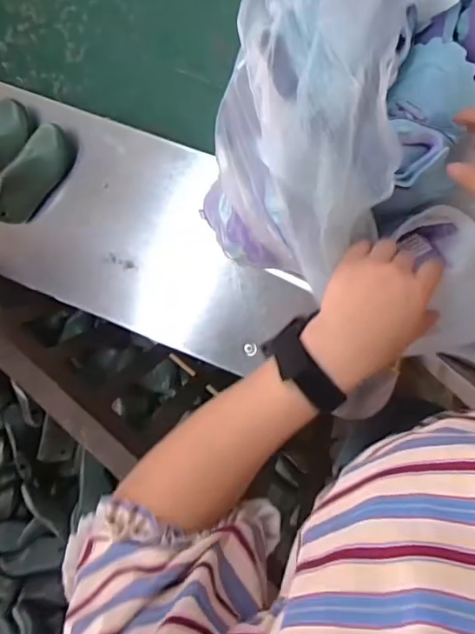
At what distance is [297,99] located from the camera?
1.105 ft

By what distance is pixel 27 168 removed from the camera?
1.993 feet

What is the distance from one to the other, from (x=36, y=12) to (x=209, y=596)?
706 millimetres

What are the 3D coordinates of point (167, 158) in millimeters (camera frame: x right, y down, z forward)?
(-87, -211, 609)

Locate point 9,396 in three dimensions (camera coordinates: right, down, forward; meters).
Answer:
(-0.420, 0.123, 1.033)

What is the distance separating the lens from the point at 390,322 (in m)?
0.353

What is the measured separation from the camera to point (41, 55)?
0.641 m

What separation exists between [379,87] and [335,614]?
12.09 inches

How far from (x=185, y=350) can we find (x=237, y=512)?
27.8 cm

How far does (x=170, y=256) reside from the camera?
644mm

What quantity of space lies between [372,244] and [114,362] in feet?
2.416

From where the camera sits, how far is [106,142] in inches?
24.23

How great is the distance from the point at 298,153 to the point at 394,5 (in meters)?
0.122

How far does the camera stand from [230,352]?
62.7 cm

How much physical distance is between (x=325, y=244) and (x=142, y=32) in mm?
418

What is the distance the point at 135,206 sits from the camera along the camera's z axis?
0.636 meters

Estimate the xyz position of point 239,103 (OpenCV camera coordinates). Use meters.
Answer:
(0.003, -0.178, 0.373)

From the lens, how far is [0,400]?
1048mm
